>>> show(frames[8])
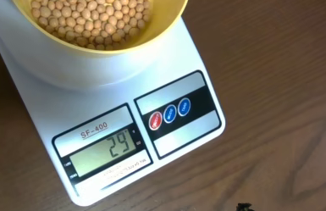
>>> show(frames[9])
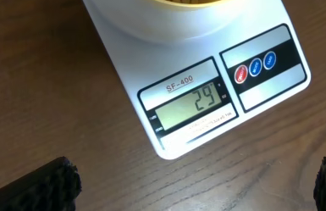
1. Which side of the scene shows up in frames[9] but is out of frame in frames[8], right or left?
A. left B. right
A
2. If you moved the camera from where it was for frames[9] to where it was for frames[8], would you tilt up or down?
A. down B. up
B
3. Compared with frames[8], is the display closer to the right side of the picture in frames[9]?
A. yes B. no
A
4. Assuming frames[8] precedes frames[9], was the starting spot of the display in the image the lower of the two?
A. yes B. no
A
